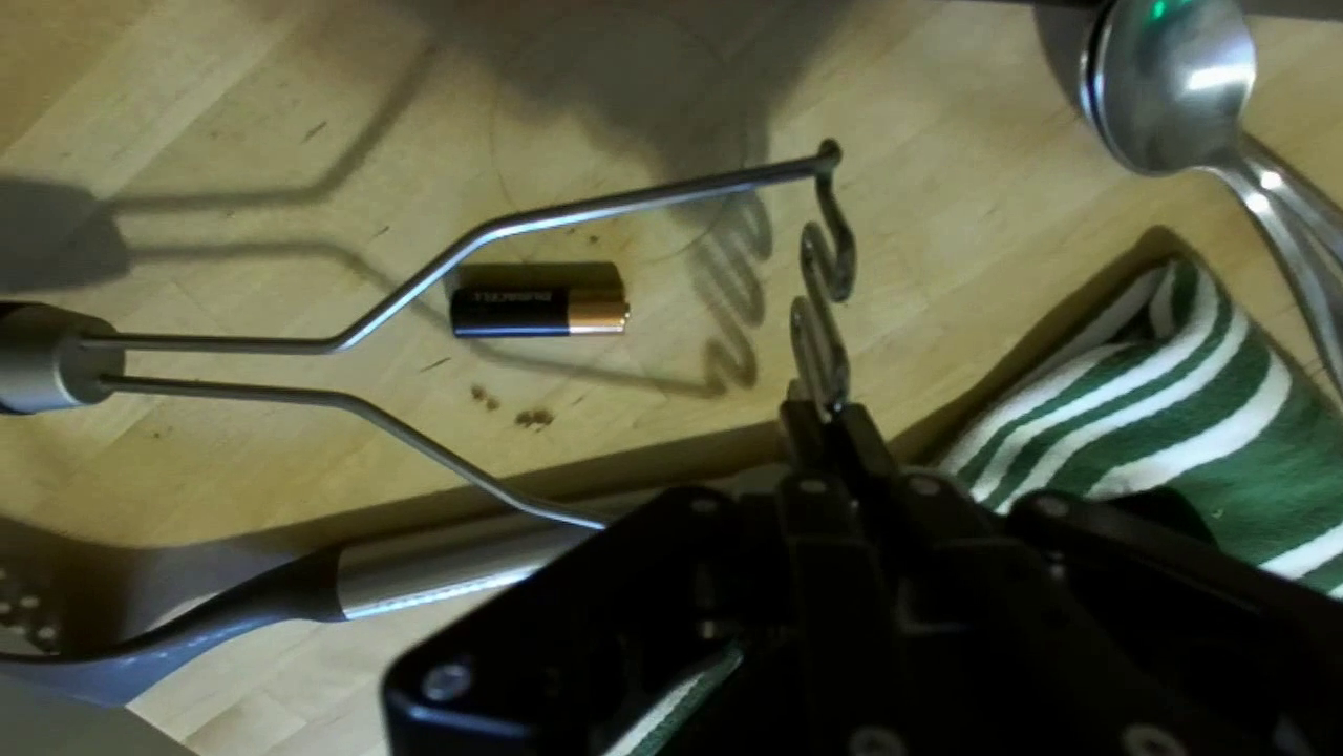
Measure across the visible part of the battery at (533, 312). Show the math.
Physical span ≈ 4.9 cm
Edge pixels: (450, 312), (629, 312)
Span in pixels = 629 - 450 = 179 px
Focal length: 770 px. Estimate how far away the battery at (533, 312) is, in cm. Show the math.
Depth = focal length · physical span / span in pixels = 770 · 4.9 / 179 = 21.1 cm
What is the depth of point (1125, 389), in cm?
22.4
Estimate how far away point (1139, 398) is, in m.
0.23
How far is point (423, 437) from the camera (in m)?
0.24
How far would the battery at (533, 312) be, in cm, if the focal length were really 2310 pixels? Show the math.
Depth = focal length · physical span / span in pixels = 2310 · 4.9 / 179 = 63.2 cm
